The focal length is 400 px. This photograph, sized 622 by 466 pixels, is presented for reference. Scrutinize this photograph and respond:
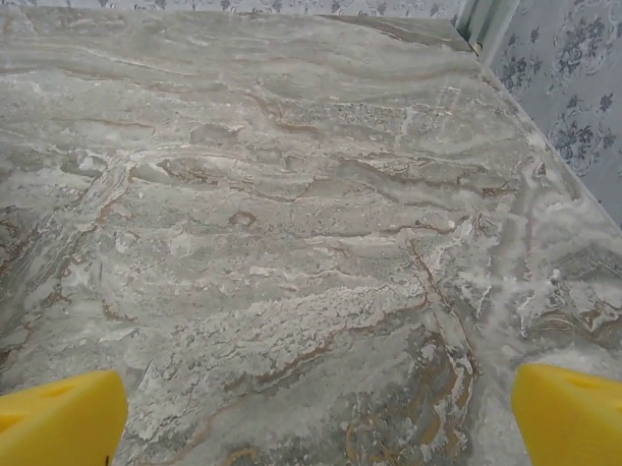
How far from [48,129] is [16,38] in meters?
0.13

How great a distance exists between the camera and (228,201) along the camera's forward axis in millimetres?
233

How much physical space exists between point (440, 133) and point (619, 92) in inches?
6.03

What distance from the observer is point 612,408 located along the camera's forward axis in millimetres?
68

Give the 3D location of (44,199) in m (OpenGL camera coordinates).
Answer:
(-0.149, 0.018, -0.221)

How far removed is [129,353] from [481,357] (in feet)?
0.53

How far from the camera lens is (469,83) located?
1.132 ft

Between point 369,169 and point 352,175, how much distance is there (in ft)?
0.04

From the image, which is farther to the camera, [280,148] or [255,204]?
[280,148]

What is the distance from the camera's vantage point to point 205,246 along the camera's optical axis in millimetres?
212

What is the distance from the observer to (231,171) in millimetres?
249

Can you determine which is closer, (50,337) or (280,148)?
(50,337)

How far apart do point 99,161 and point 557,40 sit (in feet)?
1.33

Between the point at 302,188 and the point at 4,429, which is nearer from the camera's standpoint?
the point at 4,429

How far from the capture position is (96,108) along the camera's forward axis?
0.902 feet

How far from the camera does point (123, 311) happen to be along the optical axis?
0.18 m

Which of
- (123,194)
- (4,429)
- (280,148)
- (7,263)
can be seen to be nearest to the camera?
(4,429)

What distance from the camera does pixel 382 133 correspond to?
28.8 cm

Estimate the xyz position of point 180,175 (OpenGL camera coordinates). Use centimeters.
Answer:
(-7.9, 3.5, -24.3)

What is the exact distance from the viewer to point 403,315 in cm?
19.7

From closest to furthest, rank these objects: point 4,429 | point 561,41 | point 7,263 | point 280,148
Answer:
point 4,429
point 7,263
point 280,148
point 561,41

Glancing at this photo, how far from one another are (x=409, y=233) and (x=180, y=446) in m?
0.16

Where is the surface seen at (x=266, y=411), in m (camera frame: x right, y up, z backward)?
(-0.019, -0.074, -0.163)
